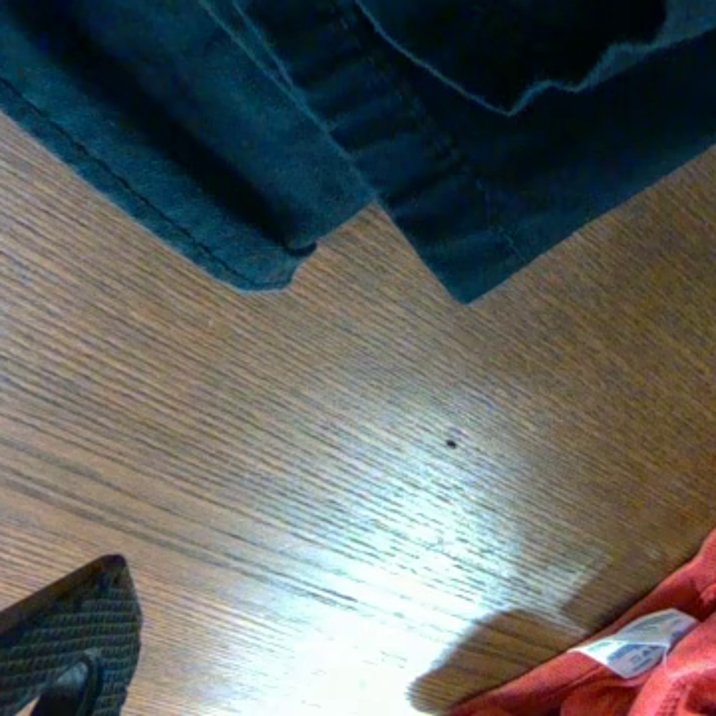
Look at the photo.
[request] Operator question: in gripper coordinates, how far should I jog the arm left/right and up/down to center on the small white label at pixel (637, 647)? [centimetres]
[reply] The gripper should go 5.8 centimetres right and 9.8 centimetres down.
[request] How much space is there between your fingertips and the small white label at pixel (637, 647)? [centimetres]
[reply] Roughly 13.4 centimetres.
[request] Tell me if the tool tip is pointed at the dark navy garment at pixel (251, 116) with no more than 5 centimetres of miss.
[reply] No.
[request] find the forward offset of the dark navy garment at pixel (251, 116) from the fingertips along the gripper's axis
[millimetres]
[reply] 25 millimetres in the pointing direction.
